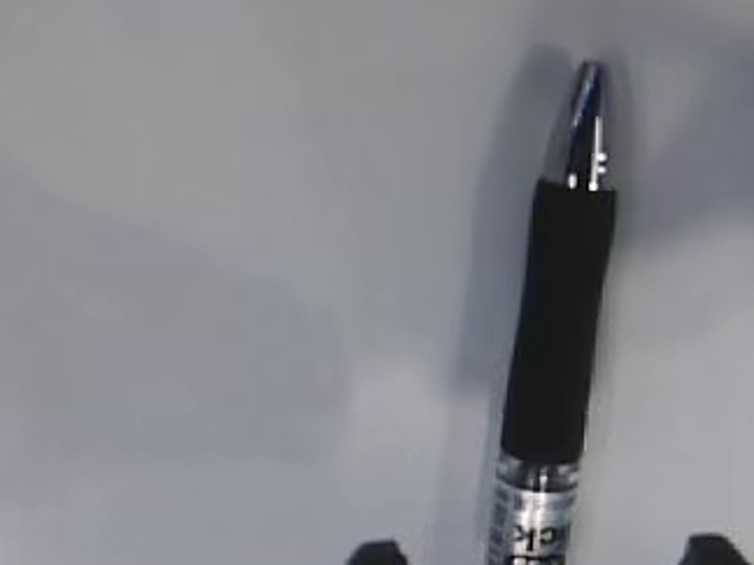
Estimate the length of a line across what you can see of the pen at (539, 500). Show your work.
True span ≈ 1.1 cm
Edges: (494, 495), (573, 505)
Span in pixels = √((573 - 494)² + (505 - 495)²) = 80 px
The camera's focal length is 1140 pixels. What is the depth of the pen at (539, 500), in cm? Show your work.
Depth = focal length × true span / span in pixels = 1140 × 1.1 / 80 = 15.7 cm
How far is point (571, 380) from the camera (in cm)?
15.3
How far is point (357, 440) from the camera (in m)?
0.16
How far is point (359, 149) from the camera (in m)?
0.15
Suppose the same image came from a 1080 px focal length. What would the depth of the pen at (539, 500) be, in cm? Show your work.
Depth = focal length × true span / span in pixels = 1080 × 1.1 / 80 = 14.8 cm
